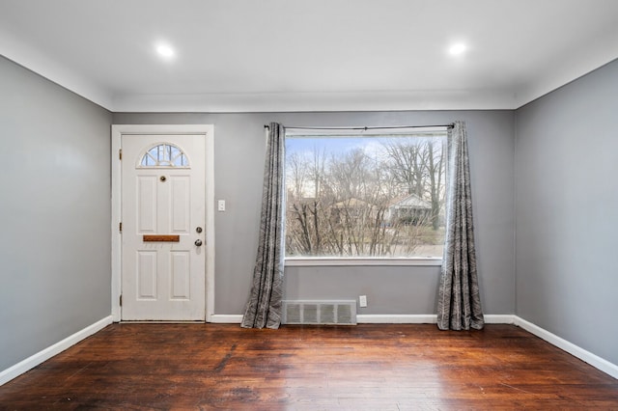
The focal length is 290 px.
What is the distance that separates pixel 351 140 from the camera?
317 cm

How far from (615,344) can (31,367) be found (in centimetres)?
436

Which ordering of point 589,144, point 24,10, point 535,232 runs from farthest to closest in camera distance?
point 535,232 → point 589,144 → point 24,10

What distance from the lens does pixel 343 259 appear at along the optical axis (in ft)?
10.2

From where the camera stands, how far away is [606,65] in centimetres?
214

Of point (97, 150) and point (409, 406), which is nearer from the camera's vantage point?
point (409, 406)

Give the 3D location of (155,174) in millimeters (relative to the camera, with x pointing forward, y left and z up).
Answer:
(3107, 1666, 342)

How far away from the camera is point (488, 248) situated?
306 cm

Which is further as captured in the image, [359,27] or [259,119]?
[259,119]

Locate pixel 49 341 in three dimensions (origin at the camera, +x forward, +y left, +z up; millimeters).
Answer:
(2350, 2134, -1117)

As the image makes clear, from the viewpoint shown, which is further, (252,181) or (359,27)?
(252,181)

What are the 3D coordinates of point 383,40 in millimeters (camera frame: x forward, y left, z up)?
(2088, -547, 1211)

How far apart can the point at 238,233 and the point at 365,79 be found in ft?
6.69

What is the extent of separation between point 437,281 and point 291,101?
249cm

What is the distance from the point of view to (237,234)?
310 cm

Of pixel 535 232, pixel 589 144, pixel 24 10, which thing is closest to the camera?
pixel 24 10

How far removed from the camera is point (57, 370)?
217cm

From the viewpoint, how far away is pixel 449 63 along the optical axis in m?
2.44

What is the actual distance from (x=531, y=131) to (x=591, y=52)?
0.80m

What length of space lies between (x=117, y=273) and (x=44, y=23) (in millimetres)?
2292

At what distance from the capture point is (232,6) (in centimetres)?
174

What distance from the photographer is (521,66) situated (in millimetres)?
2482

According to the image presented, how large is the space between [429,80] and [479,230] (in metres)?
1.64
